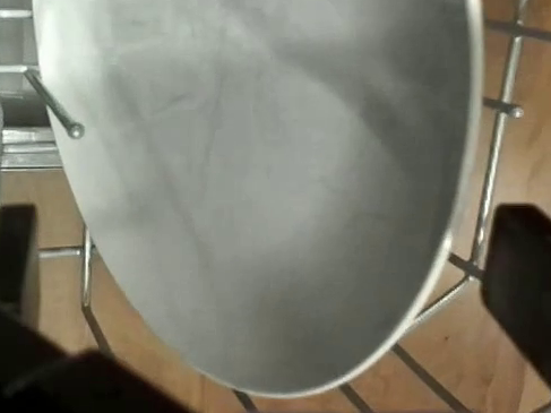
Input: I'd like the distance from the camera to the spot at pixel (274, 337). Roughly is fine. Don't use digits.
Output: Twenty-three centimetres.
Input: Distance, the spot at pixel (415, 108) to the spot at pixel (315, 275)? Roughly is fine. Don't use digits.
Output: Six centimetres.
Input: What's the distance to the spot at pixel (166, 395) from the camera position? Roughly is fine. Don't use digits.
Output: Nine centimetres.
Input: Say whether the spot at pixel (352, 201) is located less than 36 centimetres from the camera that shot this.
Output: Yes.
Input: Hey, which is nearer the camera, the spot at pixel (194, 246) or the spot at pixel (404, 177)?
Output: The spot at pixel (404, 177).
Input: please estimate depth for the spot at pixel (315, 275)
Roughly is fine. Don't use digits.
Output: Twenty-two centimetres.
Input: Estimate how far the spot at pixel (352, 201) lies from the spot at pixel (166, 395) in the physical scene. Roughly is fine. Don't use digits.
Output: Twelve centimetres.
Input: 9 centimetres — is the spot at pixel (415, 108) closer than that to the camera?
Output: No.
